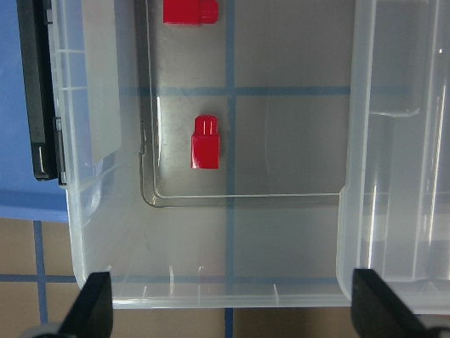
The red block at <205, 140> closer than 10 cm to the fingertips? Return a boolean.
false
